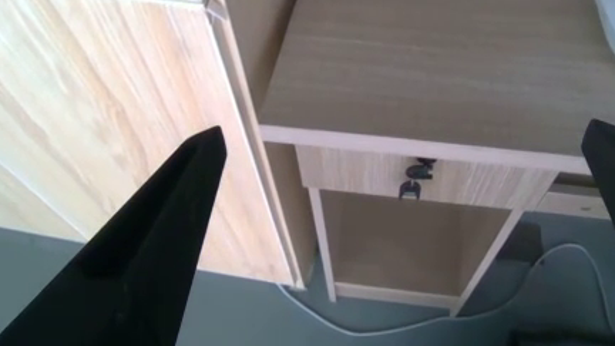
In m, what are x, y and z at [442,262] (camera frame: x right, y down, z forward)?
(0.288, 0.195, 0.999)

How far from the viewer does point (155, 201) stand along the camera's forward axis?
102mm

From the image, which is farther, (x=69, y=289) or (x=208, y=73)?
(x=208, y=73)

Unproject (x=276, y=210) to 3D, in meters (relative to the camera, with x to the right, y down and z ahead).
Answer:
(-0.047, 0.058, 0.743)

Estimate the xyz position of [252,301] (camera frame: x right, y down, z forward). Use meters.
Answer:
(-0.125, 0.297, 1.118)

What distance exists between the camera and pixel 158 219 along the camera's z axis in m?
0.098

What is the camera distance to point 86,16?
46.2 centimetres

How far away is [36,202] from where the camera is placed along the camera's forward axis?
955mm

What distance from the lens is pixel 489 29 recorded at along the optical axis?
0.534m

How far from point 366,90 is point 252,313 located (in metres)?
0.757

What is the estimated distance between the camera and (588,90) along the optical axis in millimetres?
475

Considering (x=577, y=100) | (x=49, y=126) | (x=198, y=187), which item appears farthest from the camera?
(x=49, y=126)

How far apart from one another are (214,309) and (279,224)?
17.06 inches

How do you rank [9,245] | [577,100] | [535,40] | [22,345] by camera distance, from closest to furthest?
1. [22,345]
2. [577,100]
3. [535,40]
4. [9,245]

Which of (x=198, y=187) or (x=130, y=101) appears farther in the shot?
(x=130, y=101)

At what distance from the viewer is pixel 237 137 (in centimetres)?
58.0

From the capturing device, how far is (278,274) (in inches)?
39.10

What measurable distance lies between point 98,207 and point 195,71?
0.489 meters

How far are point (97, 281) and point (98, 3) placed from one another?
1.398 ft

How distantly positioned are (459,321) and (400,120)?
737mm

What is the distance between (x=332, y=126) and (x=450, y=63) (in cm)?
15.6

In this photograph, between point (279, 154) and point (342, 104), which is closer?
point (342, 104)

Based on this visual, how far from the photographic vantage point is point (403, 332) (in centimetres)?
104.6
